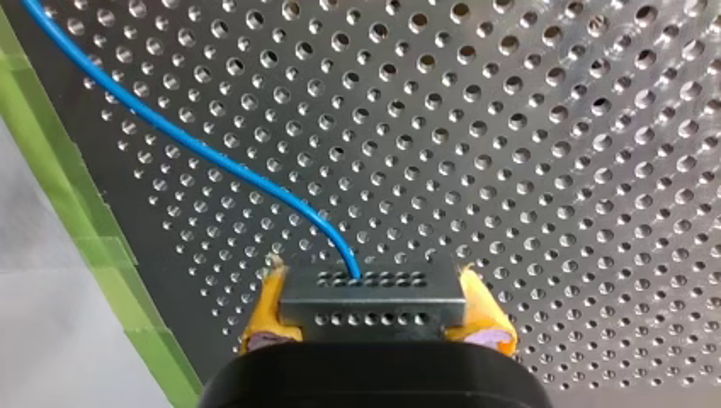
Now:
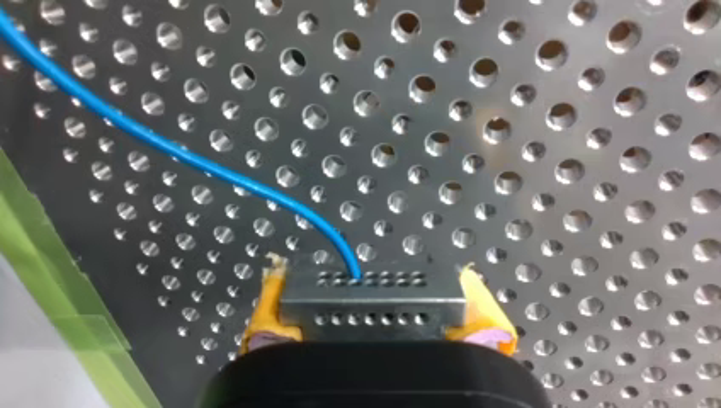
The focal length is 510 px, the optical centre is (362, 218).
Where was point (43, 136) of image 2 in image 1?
[87, 101]
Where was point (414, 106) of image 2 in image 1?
[345, 92]
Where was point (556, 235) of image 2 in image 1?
[435, 178]
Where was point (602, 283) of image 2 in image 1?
[464, 211]
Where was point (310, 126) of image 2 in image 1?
[278, 102]
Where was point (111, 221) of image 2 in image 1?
[132, 165]
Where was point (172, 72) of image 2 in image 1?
[187, 61]
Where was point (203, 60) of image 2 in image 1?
[208, 54]
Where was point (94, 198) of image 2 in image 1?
[121, 146]
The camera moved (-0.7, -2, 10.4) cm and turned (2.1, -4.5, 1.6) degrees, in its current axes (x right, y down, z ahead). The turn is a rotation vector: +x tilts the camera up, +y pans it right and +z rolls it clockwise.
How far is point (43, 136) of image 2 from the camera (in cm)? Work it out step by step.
In image 1: (87, 101)
Lens distortion: small
With the camera's turn undone = (87, 101) rotated by (-2.1, 4.5, -1.6) degrees = (136, 131)
Parallax in x = 136 - 43 = 93 px
Pixels from centre = 136 - 362 = -226 px
Depth = (focal length * move right - pixels from centre * move ahead) / parallax = (510 * (-0.7) - (-226) * 10.4) / 93 = (-357 - (-2350.4)) / 93 = 1993.4 / 93 = 21.4 cm
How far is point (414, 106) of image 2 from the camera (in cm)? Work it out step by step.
In image 1: (345, 92)
Lens distortion: small
With the camera's turn undone = (345, 92) rotated by (-2.1, 4.5, -1.6) degrees = (382, 112)
Parallax in x = 382 - 414 = -32 px
Pixels from centre = 382 - 362 = 20 px
Depth = (focal length * move right - pixels from centre * move ahead) / parallax = (510 * (-0.7) - 20 * 10.4) / (-32) = (-357 - 208) / (-32) = -565 / (-32) = 17.7 cm
